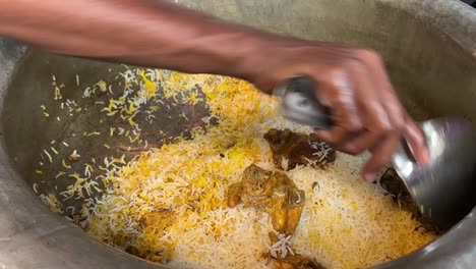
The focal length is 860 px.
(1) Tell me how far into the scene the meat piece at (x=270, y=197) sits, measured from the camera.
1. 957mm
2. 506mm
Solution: 1
